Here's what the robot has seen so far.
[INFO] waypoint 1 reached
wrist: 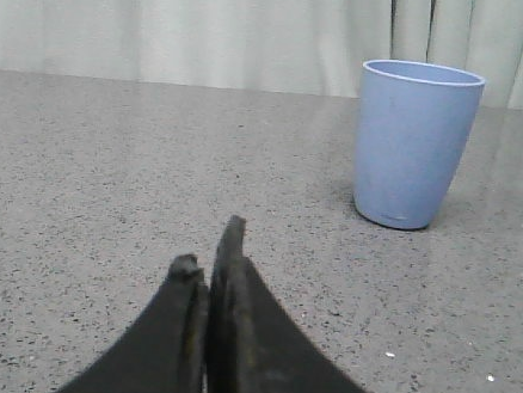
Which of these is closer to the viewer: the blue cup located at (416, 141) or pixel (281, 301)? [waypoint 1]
pixel (281, 301)
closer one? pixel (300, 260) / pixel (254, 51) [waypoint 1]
pixel (300, 260)
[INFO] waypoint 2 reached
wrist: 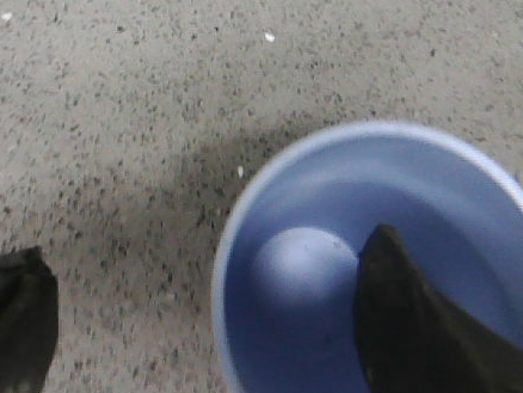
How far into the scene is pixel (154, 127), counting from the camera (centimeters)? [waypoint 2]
23.9 cm
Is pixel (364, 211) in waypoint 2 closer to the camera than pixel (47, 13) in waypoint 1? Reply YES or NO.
YES
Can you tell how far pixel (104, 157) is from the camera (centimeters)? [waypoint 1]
48.3 cm
